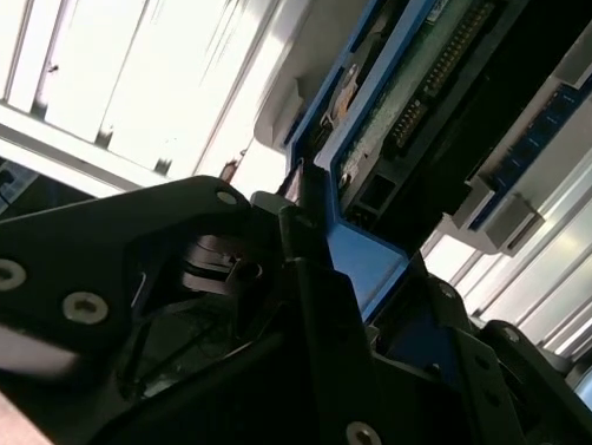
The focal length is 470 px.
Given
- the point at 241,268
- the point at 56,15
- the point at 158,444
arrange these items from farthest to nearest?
the point at 56,15
the point at 241,268
the point at 158,444

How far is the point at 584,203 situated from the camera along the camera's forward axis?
13.36 inches

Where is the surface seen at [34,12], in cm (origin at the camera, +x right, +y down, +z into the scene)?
(-14.6, -11.7, 27.0)

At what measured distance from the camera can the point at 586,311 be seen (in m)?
0.393

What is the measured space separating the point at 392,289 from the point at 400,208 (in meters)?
0.024

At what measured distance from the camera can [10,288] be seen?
69 mm

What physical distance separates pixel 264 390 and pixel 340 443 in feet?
0.053

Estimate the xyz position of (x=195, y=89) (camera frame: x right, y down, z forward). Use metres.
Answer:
(-0.062, -0.082, 0.293)

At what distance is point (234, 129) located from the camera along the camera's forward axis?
0.306 metres

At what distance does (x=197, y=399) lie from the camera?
0.068 m

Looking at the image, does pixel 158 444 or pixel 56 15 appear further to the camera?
pixel 56 15

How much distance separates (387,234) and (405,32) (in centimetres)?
6.0

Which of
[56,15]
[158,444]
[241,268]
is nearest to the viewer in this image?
[158,444]

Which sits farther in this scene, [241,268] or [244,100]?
[244,100]

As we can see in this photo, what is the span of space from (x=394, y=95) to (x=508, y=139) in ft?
0.676

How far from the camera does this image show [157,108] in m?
0.298

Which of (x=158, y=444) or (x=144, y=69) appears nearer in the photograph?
(x=158, y=444)

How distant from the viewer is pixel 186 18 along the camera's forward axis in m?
0.273

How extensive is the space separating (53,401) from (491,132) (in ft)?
0.356

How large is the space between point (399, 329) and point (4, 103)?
28.3 centimetres

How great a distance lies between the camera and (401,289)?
0.133 meters

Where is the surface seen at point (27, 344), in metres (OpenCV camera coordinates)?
(-0.037, 0.017, 0.065)

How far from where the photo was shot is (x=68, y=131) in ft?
0.998
